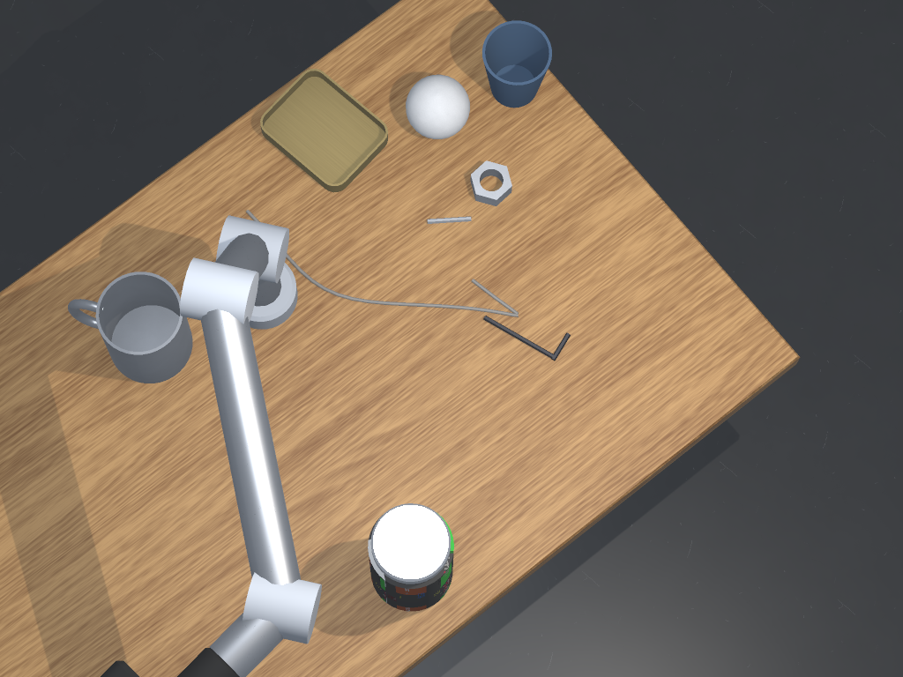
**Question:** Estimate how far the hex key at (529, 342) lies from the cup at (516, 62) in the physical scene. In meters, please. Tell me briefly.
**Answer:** About 0.31m apart.

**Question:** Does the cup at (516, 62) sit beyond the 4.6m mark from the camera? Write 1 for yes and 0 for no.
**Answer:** 0

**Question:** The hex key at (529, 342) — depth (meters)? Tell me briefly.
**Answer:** The depth is 2.52m.

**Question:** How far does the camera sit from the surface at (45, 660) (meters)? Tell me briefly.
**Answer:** 2.43m from the camera.

